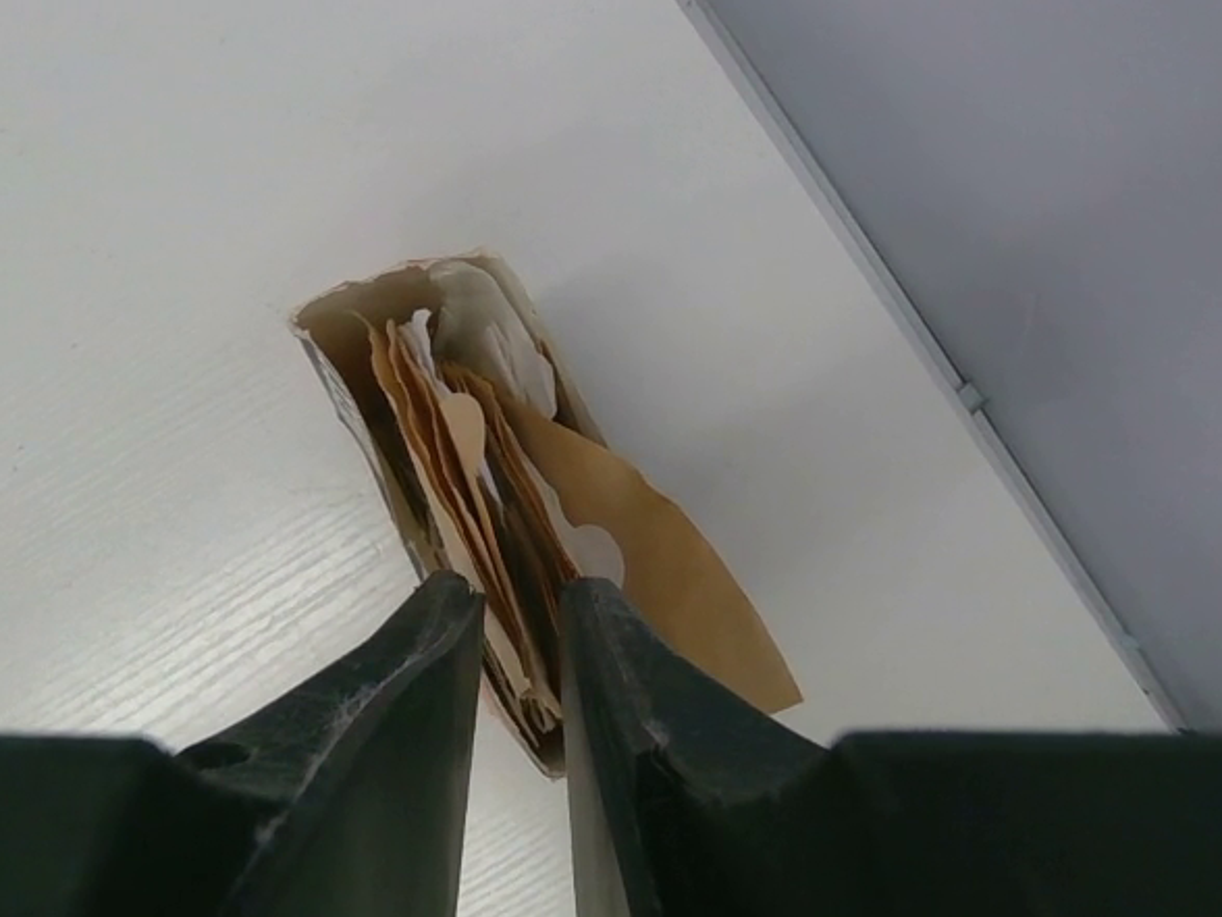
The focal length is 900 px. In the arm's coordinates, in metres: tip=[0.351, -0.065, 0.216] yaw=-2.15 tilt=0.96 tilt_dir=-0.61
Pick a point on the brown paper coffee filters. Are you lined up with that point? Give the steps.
Brown paper coffee filters: pixel (491, 460)
Going straight down, the gripper lands at: (514, 591)
Gap right in the image ≈ -0.005 m
Gap up in the image ≈ 0.028 m
Image right, in the arm's axes = (cos(yaw), sin(yaw)) = (cos(-2.15), sin(-2.15)) = (-0.547, -0.837)
Image up, in the arm's axes = (-sin(yaw), cos(yaw)) = (0.837, -0.547)
Move = gap right · image right + gap up · image up = -0.005 · (-0.547, -0.837) + 0.028 · (0.837, -0.547) = (0.026, -0.011) m
Target = tip + move = (0.351, -0.065) + (0.026, -0.011) = (0.377, -0.076) m
Length of the move = √(0.026² + (-0.011)²) = 0.028 m
Lined up (within 0.02 m)? 0.028 ≥ 0.02, so no
